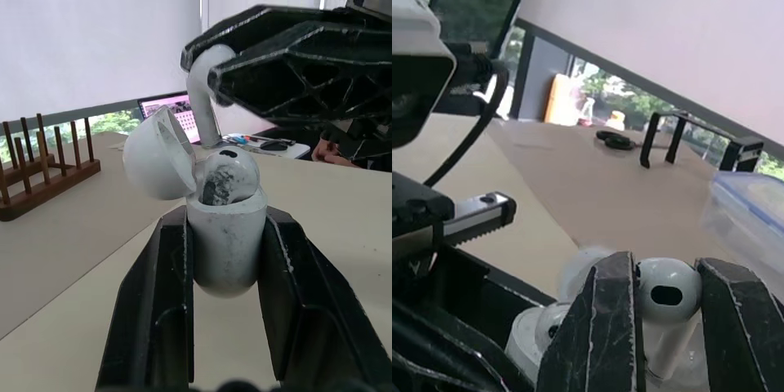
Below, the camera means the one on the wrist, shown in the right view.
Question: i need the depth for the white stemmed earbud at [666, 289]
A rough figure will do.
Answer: 9 cm

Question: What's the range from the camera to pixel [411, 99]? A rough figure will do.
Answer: 14 cm

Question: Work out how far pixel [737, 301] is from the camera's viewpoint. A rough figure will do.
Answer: 7 cm

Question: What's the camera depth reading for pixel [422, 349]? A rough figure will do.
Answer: 11 cm

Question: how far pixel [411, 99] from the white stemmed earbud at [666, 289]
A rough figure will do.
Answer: 10 cm

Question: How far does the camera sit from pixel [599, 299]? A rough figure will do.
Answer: 8 cm

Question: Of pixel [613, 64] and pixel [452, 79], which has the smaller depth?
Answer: Pixel [452, 79]

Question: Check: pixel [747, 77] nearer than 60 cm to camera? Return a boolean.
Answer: False

